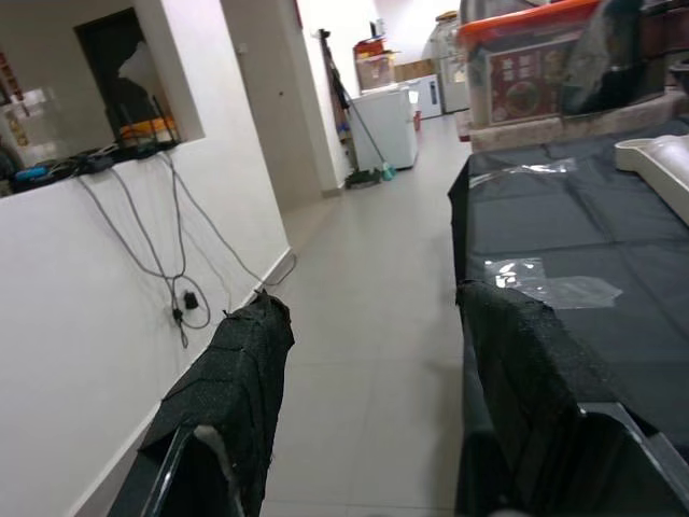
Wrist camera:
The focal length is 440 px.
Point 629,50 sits 114.7 cm from the camera.
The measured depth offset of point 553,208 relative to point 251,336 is 49.8 cm.
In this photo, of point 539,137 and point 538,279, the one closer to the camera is point 538,279.
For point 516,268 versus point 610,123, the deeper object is point 610,123.
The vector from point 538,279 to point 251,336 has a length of 39.4 cm.
